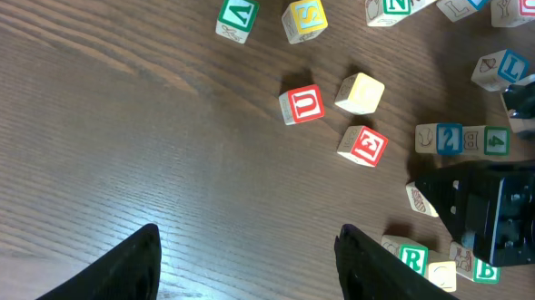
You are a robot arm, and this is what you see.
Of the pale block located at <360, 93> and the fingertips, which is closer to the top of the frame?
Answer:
the pale block located at <360, 93>
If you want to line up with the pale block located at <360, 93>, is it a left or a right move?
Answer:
right
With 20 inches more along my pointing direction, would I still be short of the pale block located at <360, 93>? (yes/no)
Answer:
no
